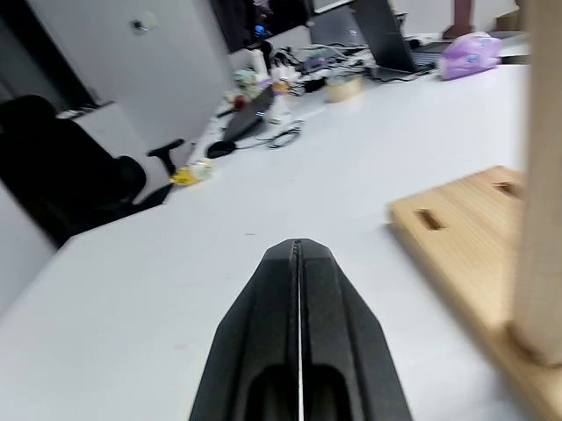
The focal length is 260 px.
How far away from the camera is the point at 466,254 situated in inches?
9.24

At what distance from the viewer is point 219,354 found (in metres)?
0.057

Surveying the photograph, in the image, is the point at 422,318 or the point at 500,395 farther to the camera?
the point at 422,318

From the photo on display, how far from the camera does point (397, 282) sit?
0.260m

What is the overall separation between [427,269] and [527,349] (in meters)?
0.102

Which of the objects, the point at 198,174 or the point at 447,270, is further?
the point at 198,174

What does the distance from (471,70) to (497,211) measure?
581 mm

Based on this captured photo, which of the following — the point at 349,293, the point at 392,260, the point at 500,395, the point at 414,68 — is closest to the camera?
the point at 349,293

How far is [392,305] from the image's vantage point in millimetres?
242

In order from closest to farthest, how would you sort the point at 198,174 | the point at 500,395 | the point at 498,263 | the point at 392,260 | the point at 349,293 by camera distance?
the point at 349,293 → the point at 500,395 → the point at 498,263 → the point at 392,260 → the point at 198,174

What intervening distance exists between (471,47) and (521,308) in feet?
2.361

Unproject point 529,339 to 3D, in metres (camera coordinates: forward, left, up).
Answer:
(0.166, -0.150, -0.070)

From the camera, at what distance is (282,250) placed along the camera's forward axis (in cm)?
8.4

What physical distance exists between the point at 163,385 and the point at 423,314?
24.6 centimetres

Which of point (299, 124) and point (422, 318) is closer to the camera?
point (422, 318)

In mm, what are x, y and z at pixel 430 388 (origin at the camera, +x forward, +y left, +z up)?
(183, -96, -110)

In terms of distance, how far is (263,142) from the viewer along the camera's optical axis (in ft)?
2.476

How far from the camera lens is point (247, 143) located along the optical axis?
0.800m

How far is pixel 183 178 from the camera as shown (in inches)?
25.36

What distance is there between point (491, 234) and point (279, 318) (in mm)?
259

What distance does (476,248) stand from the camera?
0.237 m

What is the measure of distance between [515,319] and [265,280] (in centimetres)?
19.2

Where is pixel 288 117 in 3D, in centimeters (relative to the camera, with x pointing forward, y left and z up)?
(87.9, 0.8, 36.8)
